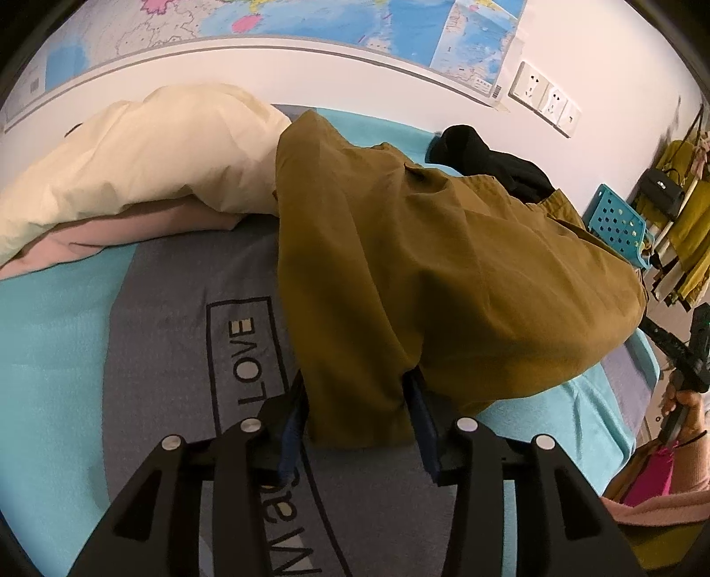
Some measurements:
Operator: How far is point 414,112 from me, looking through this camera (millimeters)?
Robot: That's 358 mm.
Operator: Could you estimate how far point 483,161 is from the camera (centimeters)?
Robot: Depth: 35.5 cm.
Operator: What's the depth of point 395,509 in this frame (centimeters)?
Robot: It's about 10.3 cm away.
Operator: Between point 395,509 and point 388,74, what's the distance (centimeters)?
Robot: Somewhere around 48.3 cm.
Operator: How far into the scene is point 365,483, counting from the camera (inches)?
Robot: Estimated at 4.3 in.
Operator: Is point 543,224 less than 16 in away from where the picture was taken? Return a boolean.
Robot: True
